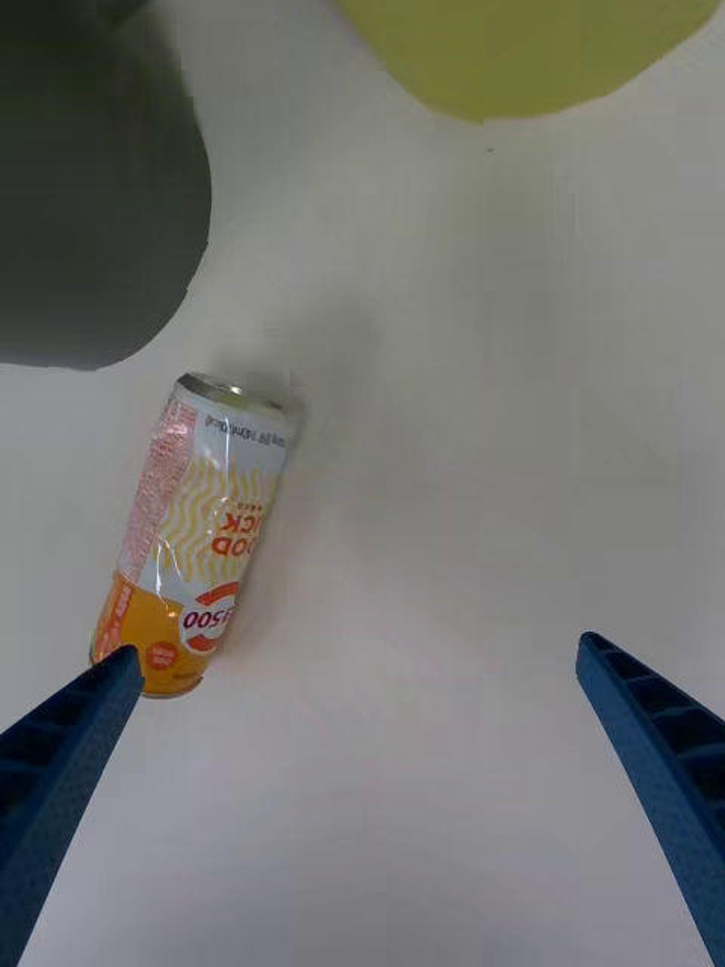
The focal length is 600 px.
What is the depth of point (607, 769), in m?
0.215
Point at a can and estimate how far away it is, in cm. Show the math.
Position in the image: (210, 475)
Opposite edges: (129, 519), (250, 559)
Size in the image = √((250 − 129)² + (559 − 519)²) = 127 px
Real size ≈ 5.2 cm
Distance from the camera = focal length × real size ÷ size in the image = 600 × 5.2 ÷ 127 = 24.6 cm
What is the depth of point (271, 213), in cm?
27.0
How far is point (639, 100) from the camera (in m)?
0.209
